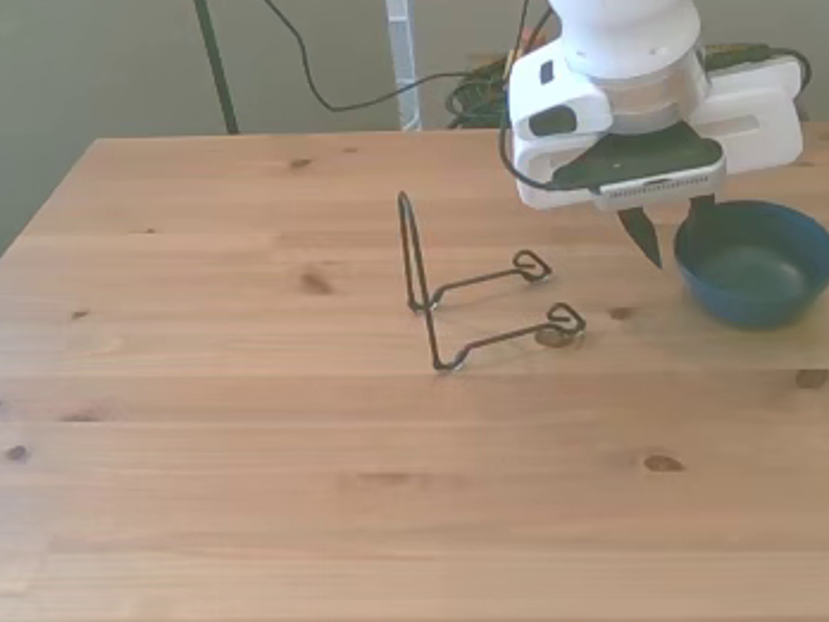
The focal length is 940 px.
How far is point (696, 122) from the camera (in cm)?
62.2
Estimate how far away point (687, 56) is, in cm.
56.8
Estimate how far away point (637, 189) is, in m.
0.673
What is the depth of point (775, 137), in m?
0.626
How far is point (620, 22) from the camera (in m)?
0.532
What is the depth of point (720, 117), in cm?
61.9
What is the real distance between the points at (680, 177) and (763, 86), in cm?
9.1
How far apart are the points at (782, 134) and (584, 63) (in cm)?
15.4
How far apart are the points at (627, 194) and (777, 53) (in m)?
0.147
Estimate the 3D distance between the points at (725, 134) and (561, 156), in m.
0.111
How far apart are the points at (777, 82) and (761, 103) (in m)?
0.017
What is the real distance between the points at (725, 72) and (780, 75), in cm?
3.6
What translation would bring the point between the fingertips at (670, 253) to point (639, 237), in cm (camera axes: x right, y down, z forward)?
-2.9, -1.4, -3.0
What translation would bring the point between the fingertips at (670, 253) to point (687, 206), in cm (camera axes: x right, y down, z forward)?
0.3, -3.8, -5.5
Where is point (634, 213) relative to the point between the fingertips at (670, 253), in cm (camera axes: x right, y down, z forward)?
-3.5, -3.3, -4.9
